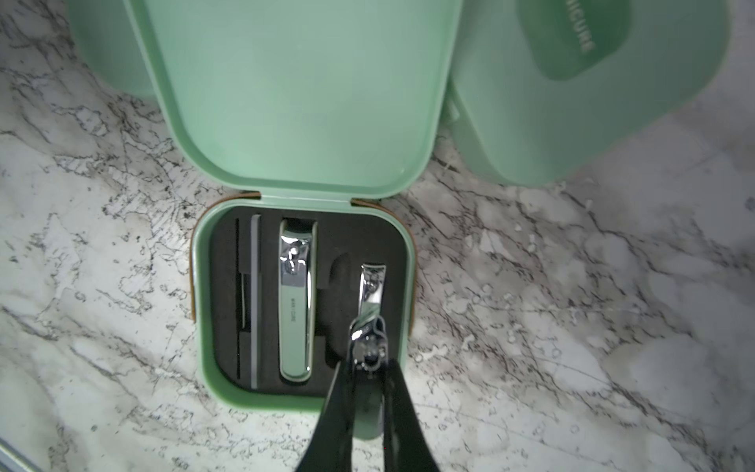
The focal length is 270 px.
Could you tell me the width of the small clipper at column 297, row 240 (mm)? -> approx. 18 millimetres
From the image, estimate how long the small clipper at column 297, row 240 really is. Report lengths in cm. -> approx. 8.2 centimetres
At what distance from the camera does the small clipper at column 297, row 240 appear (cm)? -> approx. 12.5 centimetres
